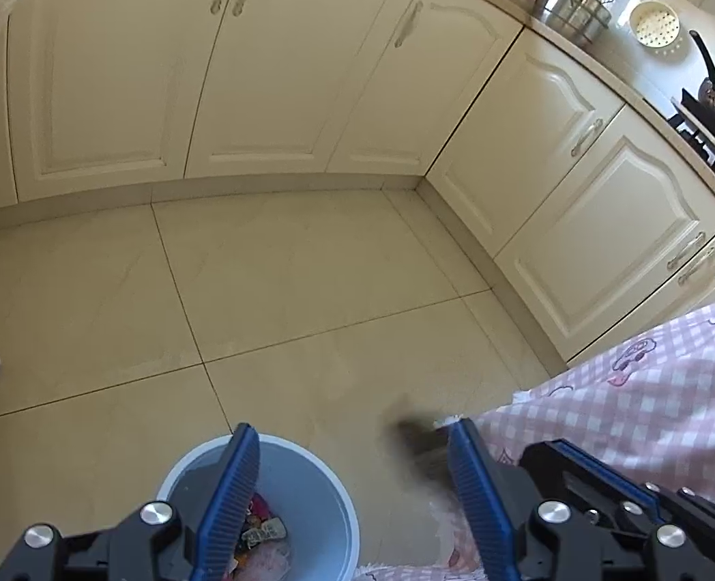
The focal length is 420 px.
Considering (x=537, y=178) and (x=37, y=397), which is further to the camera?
(x=537, y=178)

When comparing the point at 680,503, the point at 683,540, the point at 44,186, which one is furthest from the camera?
the point at 44,186

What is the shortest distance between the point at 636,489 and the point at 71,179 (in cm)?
105.4

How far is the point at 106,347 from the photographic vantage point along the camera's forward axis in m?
0.716

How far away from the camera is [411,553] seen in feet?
2.304

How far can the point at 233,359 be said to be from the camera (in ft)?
2.710

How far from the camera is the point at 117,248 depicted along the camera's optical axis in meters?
0.863

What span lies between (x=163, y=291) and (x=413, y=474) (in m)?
0.669

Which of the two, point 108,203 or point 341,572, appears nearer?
point 341,572

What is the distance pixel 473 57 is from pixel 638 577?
1.305 metres

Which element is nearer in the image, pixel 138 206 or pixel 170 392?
pixel 170 392

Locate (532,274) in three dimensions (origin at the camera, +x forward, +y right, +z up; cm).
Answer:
(120.8, 53.4, 5.5)

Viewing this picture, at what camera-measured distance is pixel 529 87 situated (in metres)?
1.087

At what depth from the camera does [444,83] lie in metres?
1.130

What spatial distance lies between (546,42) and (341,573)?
135.5cm

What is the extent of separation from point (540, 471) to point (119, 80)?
0.906 m

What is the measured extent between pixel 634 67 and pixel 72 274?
6.353 feet

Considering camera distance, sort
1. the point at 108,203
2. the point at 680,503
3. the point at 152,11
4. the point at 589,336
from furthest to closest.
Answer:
the point at 589,336, the point at 108,203, the point at 152,11, the point at 680,503

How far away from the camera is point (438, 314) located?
3.824 feet

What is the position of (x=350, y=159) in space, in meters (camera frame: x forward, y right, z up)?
(1.235, -0.021, 0.399)

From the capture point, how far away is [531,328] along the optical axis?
1.236 meters

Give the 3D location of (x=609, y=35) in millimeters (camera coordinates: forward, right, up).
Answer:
(1232, 1004, 1047)

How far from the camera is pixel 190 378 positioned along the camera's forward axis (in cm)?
75.8
